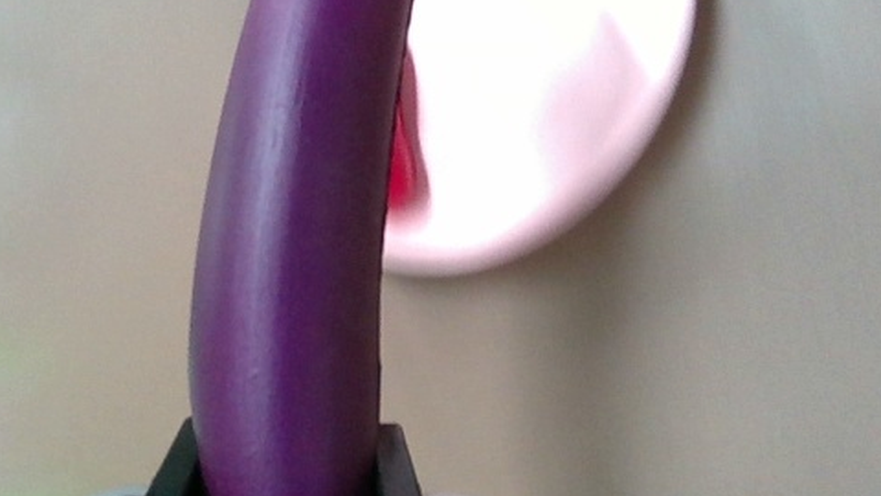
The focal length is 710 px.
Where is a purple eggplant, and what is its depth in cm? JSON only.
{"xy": [285, 366], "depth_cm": 11.7}
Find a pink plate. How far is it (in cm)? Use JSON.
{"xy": [555, 8], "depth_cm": 28.3}
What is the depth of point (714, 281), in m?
0.243
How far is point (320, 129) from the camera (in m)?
0.121
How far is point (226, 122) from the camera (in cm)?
12.9
